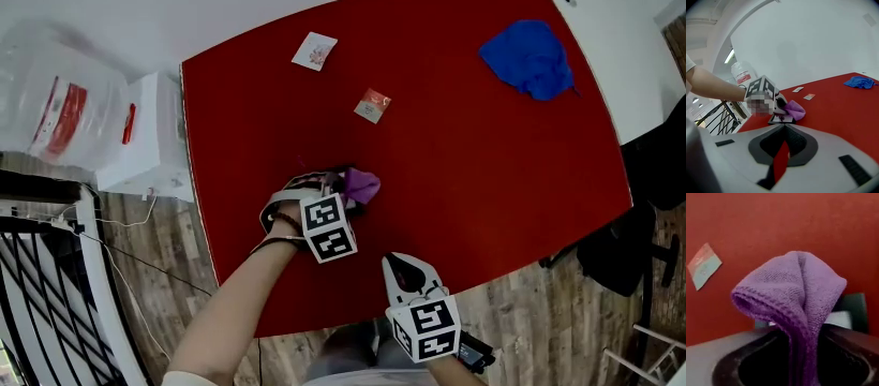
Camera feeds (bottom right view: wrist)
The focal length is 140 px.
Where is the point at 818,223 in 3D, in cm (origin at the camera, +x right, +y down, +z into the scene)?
(5.1, -9.3, 18.0)

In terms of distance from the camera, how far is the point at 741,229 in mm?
230

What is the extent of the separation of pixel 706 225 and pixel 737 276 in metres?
0.178

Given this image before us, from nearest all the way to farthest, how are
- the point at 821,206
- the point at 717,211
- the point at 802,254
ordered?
the point at 802,254 < the point at 821,206 < the point at 717,211

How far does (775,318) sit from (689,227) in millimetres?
358

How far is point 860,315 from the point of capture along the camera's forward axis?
13.2 cm

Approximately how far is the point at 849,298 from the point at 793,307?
0.079 m

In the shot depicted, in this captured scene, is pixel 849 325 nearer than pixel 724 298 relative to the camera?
Yes

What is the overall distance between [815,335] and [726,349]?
0.183ft

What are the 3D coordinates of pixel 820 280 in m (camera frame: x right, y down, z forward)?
(0.032, -0.007, 0.116)

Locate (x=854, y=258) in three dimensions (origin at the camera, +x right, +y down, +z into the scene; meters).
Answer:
(0.084, -0.034, 0.149)

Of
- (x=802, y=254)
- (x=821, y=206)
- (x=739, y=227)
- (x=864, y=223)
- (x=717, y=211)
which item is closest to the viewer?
(x=802, y=254)

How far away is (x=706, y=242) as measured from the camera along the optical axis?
25.5 centimetres

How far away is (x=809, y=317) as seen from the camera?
10.2 centimetres

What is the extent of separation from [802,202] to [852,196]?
85 millimetres

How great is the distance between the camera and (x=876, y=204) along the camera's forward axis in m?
0.153

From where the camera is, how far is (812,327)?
98 mm

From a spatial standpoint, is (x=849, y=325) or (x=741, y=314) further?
(x=741, y=314)

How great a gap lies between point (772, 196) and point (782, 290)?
0.740 ft

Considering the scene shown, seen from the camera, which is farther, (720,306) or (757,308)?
(720,306)

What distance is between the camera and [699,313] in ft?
0.684

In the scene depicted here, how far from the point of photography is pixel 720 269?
8.58 inches

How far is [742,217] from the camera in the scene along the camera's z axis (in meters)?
0.240
